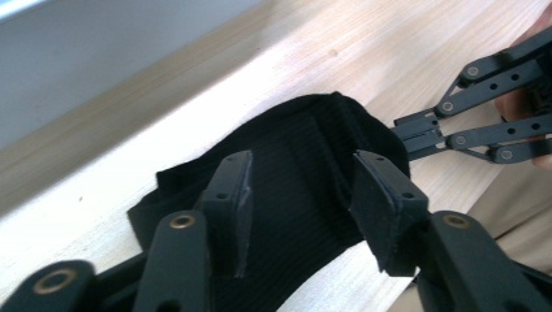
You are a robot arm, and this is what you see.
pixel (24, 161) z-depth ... 5.3 inches
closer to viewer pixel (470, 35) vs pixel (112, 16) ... pixel (112, 16)
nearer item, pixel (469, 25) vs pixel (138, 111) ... pixel (138, 111)
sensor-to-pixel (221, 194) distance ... 3.0 inches
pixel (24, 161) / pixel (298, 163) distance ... 5.2 inches
